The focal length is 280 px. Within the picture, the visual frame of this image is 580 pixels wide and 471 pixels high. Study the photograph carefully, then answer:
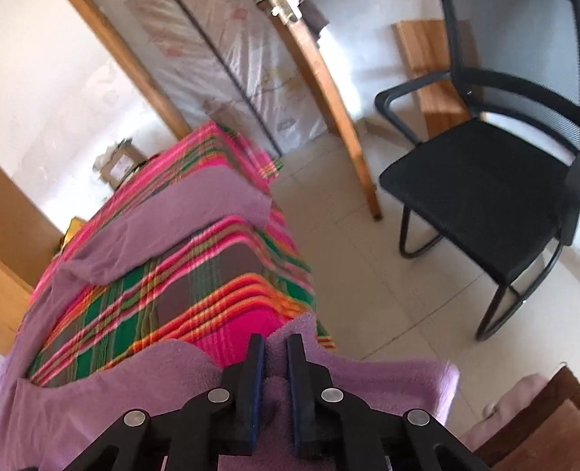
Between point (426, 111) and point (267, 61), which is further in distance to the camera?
point (267, 61)

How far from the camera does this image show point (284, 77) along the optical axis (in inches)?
63.81

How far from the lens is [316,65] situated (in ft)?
2.34

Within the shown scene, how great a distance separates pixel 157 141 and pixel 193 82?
0.47 metres

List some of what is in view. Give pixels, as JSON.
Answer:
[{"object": "black mesh chair", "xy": [503, 178]}]

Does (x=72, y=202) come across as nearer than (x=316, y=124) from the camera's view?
Yes

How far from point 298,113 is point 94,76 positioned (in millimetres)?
1321

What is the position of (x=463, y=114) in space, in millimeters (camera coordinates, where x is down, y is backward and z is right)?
(-458, -786, 626)

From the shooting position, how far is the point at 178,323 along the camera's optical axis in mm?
174

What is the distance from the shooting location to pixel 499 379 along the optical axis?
51.8 centimetres

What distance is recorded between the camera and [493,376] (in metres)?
0.53

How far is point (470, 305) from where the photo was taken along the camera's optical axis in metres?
0.70

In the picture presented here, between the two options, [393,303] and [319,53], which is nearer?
[319,53]

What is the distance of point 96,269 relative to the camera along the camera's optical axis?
0.908ft

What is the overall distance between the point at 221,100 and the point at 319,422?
182.6 cm

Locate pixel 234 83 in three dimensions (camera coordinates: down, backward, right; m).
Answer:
(-0.984, -1.545, -0.335)

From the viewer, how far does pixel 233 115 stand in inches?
65.15

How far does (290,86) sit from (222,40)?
553 mm
